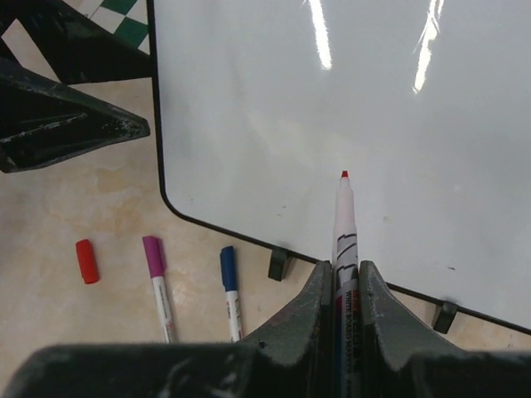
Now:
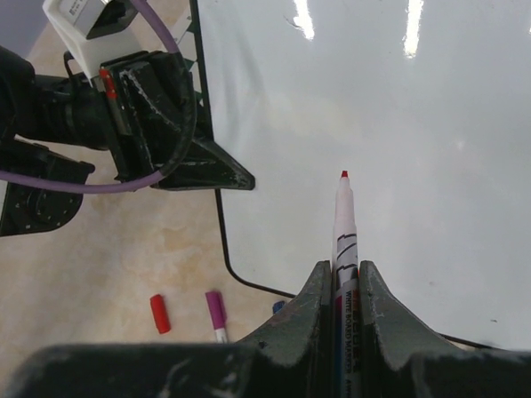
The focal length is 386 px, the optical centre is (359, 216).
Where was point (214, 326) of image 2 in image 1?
[151, 275]
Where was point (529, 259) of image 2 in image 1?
[505, 178]
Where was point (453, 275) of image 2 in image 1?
[421, 203]
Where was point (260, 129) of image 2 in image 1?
[206, 24]
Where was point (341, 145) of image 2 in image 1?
[299, 42]
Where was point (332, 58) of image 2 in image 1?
out of view
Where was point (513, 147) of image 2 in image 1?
[490, 37]
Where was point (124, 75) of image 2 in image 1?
out of view
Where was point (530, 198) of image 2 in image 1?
[507, 102]
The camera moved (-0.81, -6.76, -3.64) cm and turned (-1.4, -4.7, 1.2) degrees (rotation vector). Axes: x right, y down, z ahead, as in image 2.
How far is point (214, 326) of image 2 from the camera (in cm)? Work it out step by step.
Match in image 1: (151, 275)
Lens distortion: small
With the camera's turn undone = (151, 275) rotated by (1.4, 4.7, -1.2) degrees = (192, 267)
Disparity in y = 267 − 326 = -59 px
Pixels from centre = 267 − 216 = 51 px
Depth = (focal length × move down − pixels from centre × move ahead) / disparity = (386 × (-6.76) − 51 × (-3.64)) / (-59) = (-2609.36 − (-185.64)) / (-59) = -2423.72 / (-59) = 41.1 cm
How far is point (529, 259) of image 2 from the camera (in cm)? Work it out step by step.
Match in image 1: (505, 178)
Lens distortion: small
With the camera's turn undone = (505, 178) rotated by (1.4, 4.7, -1.2) degrees = (542, 163)
Disparity in y = 163 − 259 = -96 px
Pixels from centre = 163 − 216 = -53 px
Depth = (focal length × move down − pixels from centre × move ahead) / disparity = (386 × (-6.76) − (-53) × (-3.64)) / (-96) = (-2609.36 − 192.92) / (-96) = -2802.28 / (-96) = 29.2 cm
